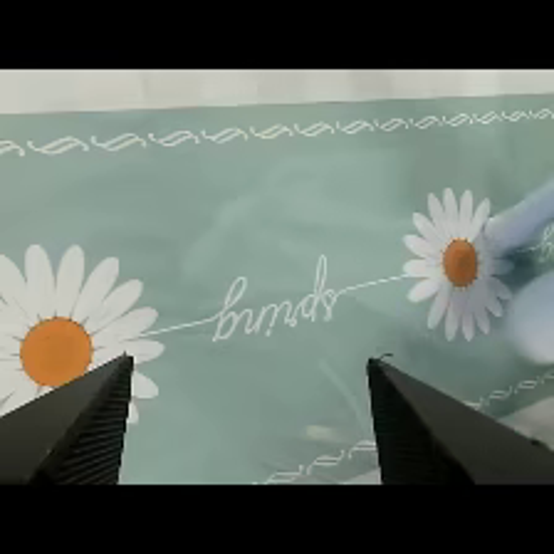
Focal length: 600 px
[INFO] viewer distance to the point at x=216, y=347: 37 centimetres
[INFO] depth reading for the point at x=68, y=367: 33 centimetres
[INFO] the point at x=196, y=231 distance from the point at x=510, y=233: 28 centimetres
